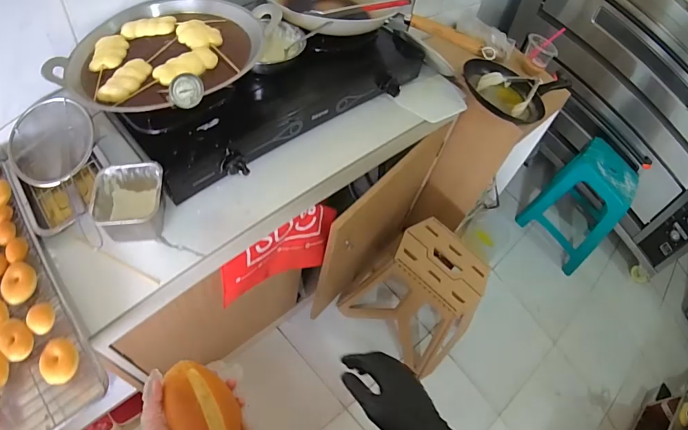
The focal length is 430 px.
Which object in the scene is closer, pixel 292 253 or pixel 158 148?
pixel 158 148

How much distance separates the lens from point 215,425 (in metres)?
0.40

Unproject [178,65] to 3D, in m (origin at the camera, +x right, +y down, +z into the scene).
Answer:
(-0.262, -0.264, 0.649)

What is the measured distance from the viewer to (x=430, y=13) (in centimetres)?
103.3

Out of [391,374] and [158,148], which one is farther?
[158,148]

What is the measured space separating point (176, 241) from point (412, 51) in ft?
2.24

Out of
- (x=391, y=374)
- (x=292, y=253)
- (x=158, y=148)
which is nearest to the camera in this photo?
(x=391, y=374)

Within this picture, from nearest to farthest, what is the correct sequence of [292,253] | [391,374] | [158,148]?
1. [391,374]
2. [158,148]
3. [292,253]

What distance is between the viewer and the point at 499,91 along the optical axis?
3.359 feet

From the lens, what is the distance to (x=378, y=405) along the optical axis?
16.23 inches

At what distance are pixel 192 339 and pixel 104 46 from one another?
65.2cm

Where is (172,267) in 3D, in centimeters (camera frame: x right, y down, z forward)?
(-28.3, 8.3, 66.1)

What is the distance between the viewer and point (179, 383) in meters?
0.42

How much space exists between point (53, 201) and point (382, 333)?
1.11 metres

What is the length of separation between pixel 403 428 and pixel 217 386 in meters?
0.22

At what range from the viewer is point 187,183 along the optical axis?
2.255ft

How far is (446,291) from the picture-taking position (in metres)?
1.10

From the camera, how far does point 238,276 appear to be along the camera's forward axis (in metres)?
0.80

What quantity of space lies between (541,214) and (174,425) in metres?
1.78

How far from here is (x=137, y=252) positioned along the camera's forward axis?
0.66 metres

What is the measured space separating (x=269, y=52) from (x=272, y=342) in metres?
0.84

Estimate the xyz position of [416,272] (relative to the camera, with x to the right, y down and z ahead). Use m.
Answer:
(0.194, 0.146, 1.115)
